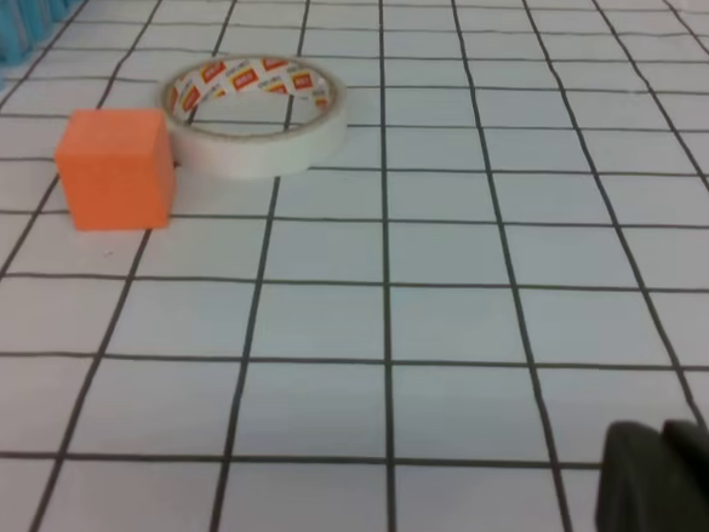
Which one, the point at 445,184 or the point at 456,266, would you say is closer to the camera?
the point at 456,266

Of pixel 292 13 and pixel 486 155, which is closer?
pixel 486 155

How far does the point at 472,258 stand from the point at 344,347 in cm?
7.3

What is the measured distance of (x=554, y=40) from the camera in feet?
1.539

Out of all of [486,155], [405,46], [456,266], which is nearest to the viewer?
[456,266]

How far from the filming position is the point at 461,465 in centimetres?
21.9

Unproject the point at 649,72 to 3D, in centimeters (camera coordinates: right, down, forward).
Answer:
(17.2, -11.3, 43.7)

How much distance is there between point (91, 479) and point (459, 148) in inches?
9.15

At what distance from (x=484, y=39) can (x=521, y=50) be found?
0.086 feet

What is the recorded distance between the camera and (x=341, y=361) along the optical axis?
0.823 ft

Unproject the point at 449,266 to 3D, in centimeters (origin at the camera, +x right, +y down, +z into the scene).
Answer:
(3.8, 0.0, 29.3)

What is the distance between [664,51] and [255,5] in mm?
262

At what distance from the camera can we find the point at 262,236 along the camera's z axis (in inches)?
11.97

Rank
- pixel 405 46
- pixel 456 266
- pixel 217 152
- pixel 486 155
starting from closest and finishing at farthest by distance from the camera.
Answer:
pixel 456 266, pixel 217 152, pixel 486 155, pixel 405 46

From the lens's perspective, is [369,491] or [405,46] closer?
[369,491]

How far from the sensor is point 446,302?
0.276 m

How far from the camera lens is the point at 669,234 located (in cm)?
31.4

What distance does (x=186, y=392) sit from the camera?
0.238 meters

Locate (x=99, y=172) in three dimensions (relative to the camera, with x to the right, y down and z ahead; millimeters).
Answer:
(-98, -36, 285)

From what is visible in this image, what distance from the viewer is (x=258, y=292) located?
0.277m

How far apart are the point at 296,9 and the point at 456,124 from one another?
0.173m

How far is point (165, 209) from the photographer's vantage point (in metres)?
0.304

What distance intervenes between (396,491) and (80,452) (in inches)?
3.71
